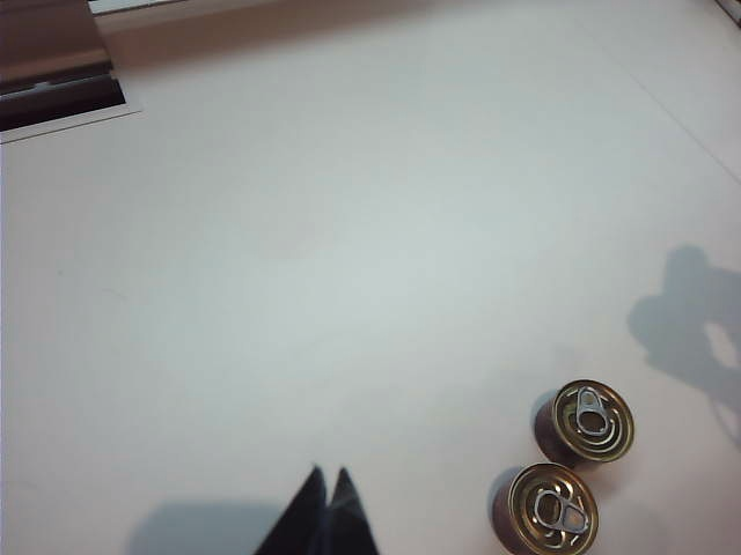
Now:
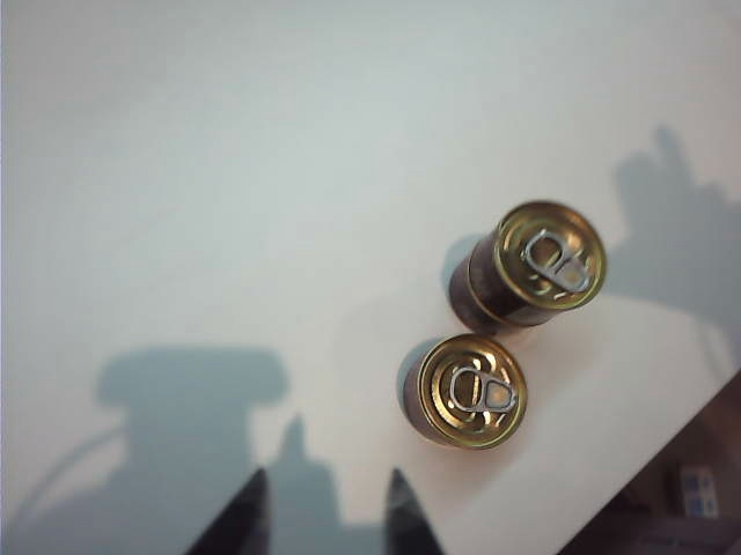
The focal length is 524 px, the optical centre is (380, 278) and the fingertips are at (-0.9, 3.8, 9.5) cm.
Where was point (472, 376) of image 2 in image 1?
[553, 499]
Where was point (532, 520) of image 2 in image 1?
out of view
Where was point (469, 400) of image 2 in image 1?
[550, 518]
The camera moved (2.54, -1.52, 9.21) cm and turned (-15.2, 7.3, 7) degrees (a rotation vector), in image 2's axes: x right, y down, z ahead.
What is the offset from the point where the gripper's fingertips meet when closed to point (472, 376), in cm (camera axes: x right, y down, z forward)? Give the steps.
Same point in image 1: (553, 499)
Lens distortion: small
Without the rotation = (553, 499) rotated by (15.2, -7.3, -7) degrees = (488, 328)
Disparity in y = 328 - 376 = -48 px
Pixels from centre = 328 - 278 = 50 px
Depth = (focal length * move down - pixels from centre * move ahead) / disparity = (524 * (-1.52) - 50 * 9.21) / (-48) = (-796.48 - 460.5) / (-48) = -1256.98 / (-48) = 26.2 cm
Right of the camera = (x - centre x) * depth / focal length = (472 - 380) * 26.2 / 524 = 4.6 cm
Down from the camera = (y - centre y) * depth / focal length = (376 - 278) * 26.2 / 524 = 4.9 cm
Offset = (right, down, depth) - fingertips = (4.6, 4.9, 26.2) - (-0.9, 3.8, 9.5) = (5.5, 1.1, 16.7) cm
Between the fingers? no
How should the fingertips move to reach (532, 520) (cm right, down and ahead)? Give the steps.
Same point in image 1: out of view, so can't triangulate
Depth by eye ≈ 27.3 cm
Right of the camera ≈ 7.8 cm
Down from the camera ≈ 12.5 cm
Offset = (right, down, depth) - fingertips = (7.8, 12.5, 27.3) - (-0.9, 3.8, 9.5) = (8.7, 8.7, 17.8) cm
Between the fingers? no
